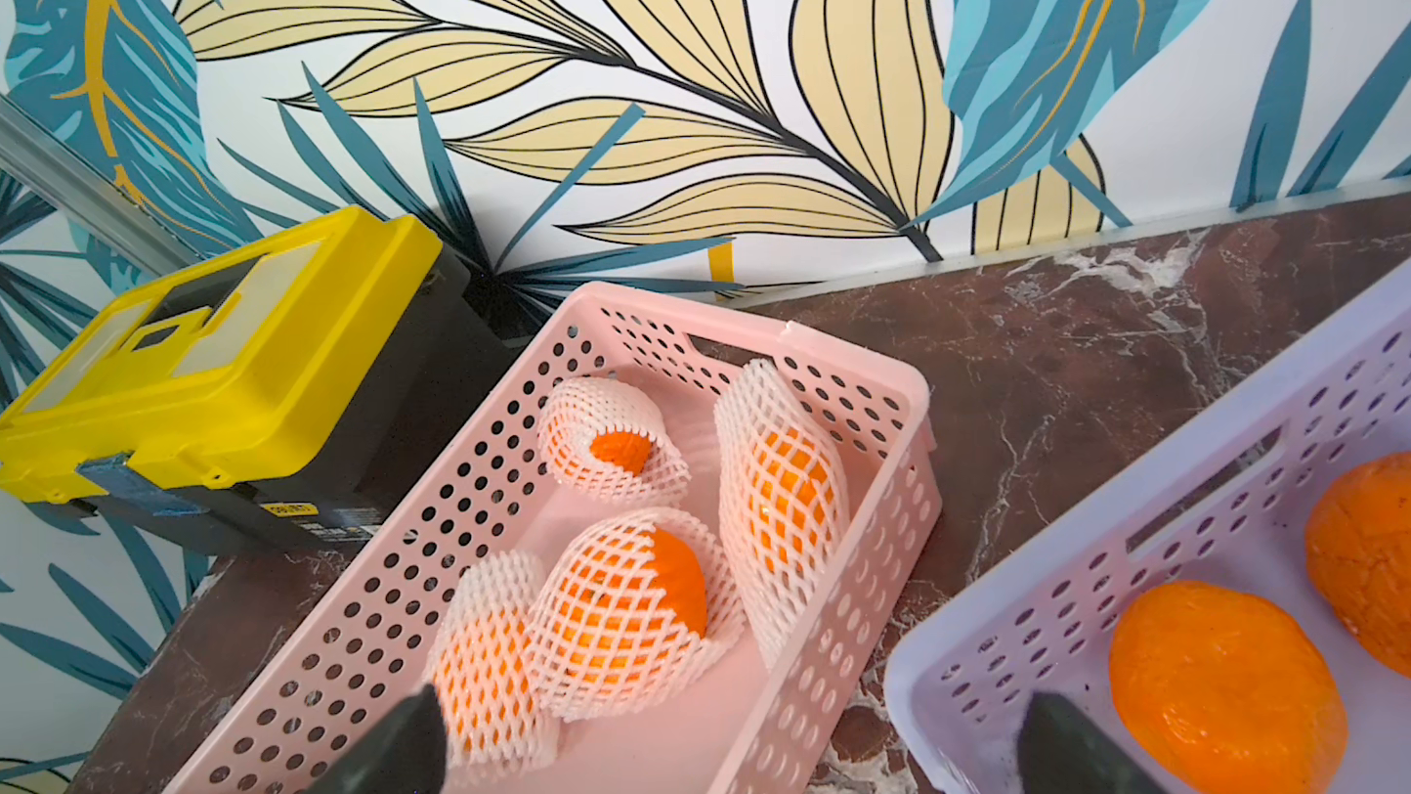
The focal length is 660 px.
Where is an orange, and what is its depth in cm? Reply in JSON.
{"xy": [1226, 699], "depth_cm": 20.2}
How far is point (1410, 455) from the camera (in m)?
0.210
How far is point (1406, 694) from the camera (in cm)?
21.7
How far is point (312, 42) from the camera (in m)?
0.435
